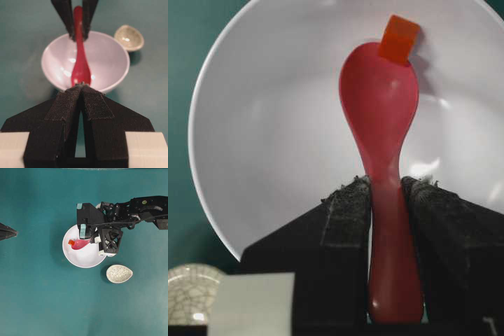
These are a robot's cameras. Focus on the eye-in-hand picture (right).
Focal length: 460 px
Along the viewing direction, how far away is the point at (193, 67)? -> 0.27 metres
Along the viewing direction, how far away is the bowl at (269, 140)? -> 0.25 metres
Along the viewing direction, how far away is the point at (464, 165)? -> 0.23 metres
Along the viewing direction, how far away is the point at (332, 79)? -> 0.25 metres
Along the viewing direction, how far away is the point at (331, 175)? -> 0.26 metres
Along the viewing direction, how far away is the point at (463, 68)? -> 0.23 metres
